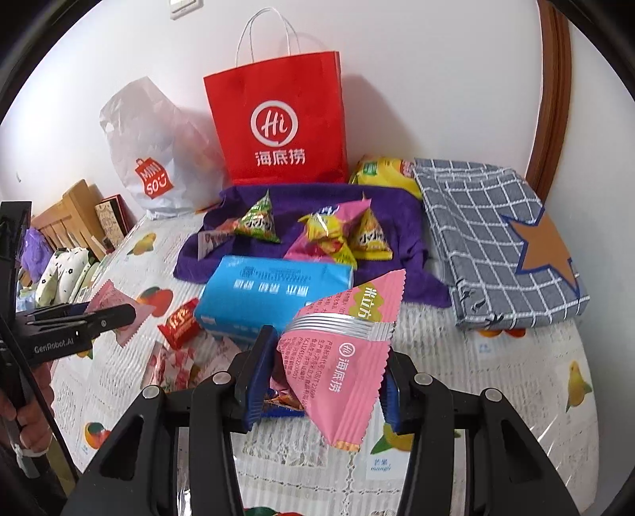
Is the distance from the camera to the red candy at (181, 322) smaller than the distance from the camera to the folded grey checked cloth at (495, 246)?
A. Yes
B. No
A.
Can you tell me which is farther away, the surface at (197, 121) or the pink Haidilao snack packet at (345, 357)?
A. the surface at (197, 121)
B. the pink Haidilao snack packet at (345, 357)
A.
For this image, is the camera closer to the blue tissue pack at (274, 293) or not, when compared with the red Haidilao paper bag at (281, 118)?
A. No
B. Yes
B.
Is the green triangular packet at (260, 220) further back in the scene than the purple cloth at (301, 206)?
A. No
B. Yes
A.
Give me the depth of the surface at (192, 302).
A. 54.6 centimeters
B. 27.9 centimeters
B.
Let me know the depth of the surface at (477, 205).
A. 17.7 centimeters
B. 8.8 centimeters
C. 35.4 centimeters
C.
